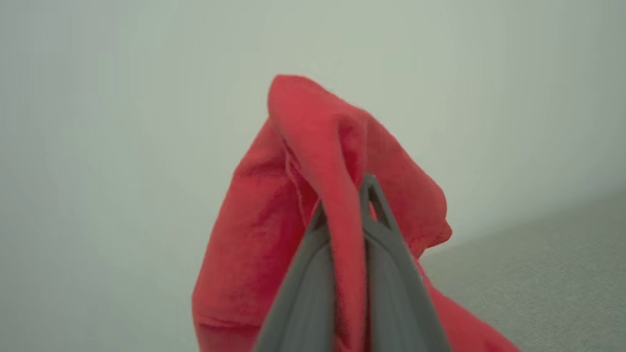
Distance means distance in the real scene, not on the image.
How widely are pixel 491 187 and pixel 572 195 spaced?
0.179 metres

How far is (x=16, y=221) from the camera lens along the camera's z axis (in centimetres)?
51.7

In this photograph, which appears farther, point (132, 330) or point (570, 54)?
point (132, 330)

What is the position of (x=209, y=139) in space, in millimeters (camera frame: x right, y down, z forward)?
(-169, -61, 529)

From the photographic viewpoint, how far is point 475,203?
0.553m

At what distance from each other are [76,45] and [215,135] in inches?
8.90

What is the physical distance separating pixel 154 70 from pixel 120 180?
18.4 cm

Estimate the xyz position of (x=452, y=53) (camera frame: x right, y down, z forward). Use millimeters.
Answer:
(234, -205, 495)

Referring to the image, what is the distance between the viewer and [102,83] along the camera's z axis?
0.477 m

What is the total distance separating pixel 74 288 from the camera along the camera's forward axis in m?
0.567

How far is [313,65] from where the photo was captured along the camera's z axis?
0.499 m

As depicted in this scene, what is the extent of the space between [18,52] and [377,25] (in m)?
0.520

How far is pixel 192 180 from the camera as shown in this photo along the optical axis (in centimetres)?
54.6

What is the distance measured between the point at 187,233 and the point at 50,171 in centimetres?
22.3

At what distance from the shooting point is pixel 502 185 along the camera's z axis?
55.4 cm

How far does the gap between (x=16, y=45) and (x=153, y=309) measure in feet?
1.551

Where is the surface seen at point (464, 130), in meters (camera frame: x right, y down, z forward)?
(0.266, -0.081, 0.528)

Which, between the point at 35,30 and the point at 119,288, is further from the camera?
the point at 119,288

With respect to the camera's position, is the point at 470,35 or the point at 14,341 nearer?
the point at 470,35

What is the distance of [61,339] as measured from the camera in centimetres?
59.1

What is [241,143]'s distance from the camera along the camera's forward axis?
0.535 m
